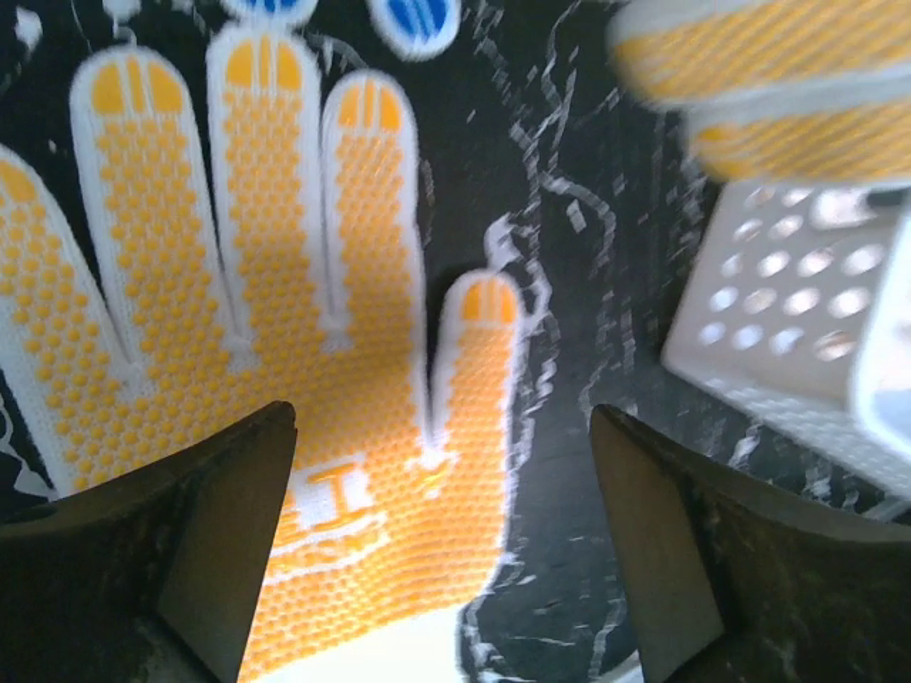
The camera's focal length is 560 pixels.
<question>Current distance from fingertips to the yellow-dotted glove at (299, 309)? In cm, please.</question>
<answer>roughly 5.2 centimetres</answer>
